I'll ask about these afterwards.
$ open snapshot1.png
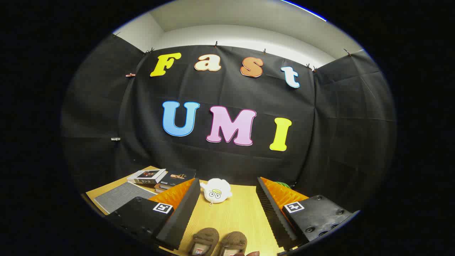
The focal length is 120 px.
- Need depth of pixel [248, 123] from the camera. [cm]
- 88.3 cm
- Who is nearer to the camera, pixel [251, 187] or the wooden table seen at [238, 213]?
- The wooden table seen at [238, 213]
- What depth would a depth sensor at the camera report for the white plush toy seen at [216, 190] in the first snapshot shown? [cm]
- 52.7 cm
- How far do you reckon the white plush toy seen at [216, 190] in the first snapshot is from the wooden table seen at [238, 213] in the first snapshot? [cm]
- 18.2 cm
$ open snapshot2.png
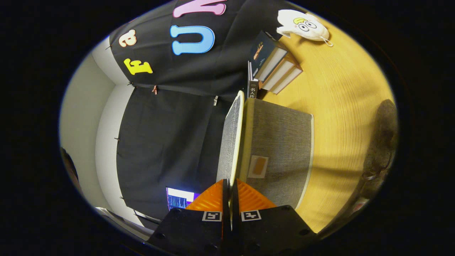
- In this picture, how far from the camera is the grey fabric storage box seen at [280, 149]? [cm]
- 18.5 cm
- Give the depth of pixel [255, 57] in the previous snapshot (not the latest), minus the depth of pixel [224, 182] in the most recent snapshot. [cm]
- 74.3 cm
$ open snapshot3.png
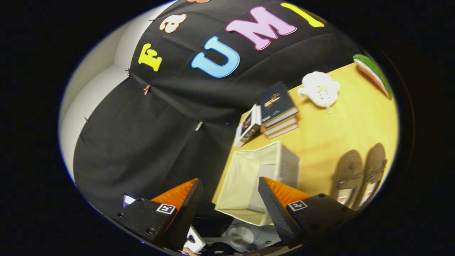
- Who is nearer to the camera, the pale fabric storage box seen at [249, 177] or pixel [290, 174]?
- Pixel [290, 174]
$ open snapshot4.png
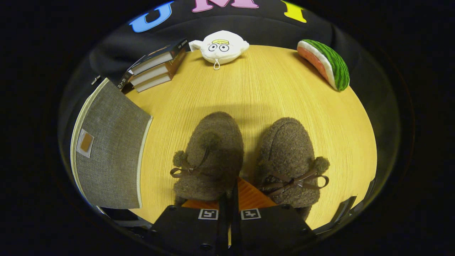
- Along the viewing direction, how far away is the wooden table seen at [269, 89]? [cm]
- 24.5 cm
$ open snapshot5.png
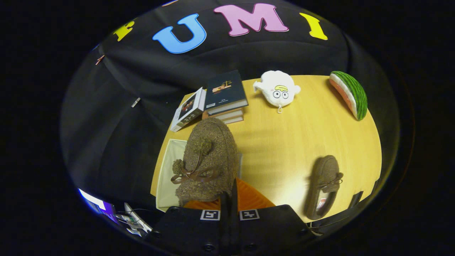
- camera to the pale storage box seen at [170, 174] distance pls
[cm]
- 29.2 cm
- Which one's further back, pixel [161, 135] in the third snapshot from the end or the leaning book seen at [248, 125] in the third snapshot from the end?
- Pixel [161, 135] in the third snapshot from the end
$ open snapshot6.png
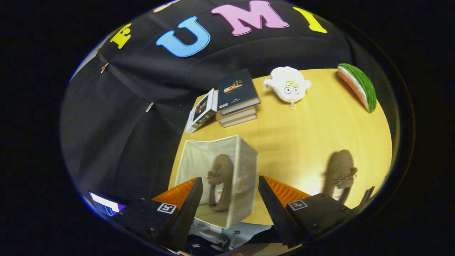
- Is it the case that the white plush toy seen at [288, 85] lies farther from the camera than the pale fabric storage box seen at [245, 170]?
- Yep
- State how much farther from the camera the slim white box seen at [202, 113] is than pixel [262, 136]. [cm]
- 8.4 cm
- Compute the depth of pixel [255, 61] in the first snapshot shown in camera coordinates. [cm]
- 87.7 cm
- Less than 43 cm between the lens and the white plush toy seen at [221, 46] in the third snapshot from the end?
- Yep
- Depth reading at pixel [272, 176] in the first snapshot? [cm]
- 91.0 cm
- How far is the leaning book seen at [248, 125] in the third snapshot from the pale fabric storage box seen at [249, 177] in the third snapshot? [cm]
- 30.7 cm
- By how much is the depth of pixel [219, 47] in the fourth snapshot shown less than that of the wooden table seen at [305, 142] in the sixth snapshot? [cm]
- 8.1 cm
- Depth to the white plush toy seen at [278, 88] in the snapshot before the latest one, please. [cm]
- 39.2 cm
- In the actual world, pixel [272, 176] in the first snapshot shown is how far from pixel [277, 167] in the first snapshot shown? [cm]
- 10.1 cm
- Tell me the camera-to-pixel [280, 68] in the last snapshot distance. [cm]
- 40.7 cm
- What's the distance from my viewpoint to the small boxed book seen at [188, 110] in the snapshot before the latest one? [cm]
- 50.8 cm
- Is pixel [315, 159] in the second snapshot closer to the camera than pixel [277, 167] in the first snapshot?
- Yep
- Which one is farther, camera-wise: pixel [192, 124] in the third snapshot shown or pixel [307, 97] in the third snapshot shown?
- Pixel [192, 124] in the third snapshot shown
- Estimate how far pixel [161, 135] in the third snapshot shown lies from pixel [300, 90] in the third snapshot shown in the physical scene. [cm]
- 104.9 cm
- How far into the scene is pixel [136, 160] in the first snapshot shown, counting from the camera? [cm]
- 80.4 cm
